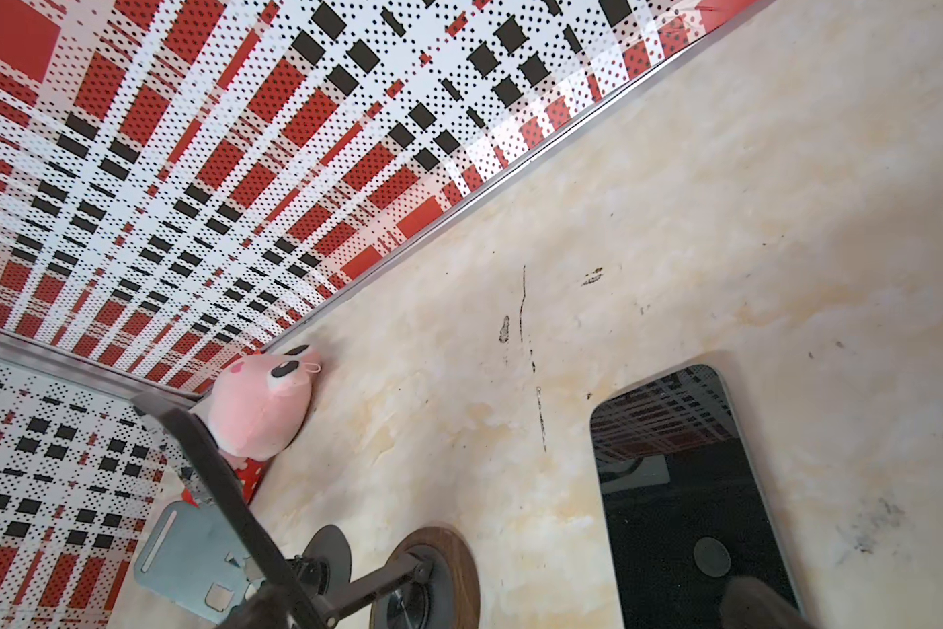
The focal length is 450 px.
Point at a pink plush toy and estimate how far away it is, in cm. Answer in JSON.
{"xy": [259, 399], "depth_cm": 43.3}
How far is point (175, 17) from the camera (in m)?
0.361
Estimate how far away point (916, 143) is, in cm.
20.5
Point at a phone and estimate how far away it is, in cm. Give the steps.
Location: (689, 526)
Edges: (617, 586), (782, 557)
Span in the image = sqrt((782 - 617)^2 + (586 - 557)^2) = 168 px
Physical span: about 6.9 cm
Distance from the camera = focal length * physical span / span in the image = 450 * 6.9 / 168 = 18.5 cm
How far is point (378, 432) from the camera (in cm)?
39.1
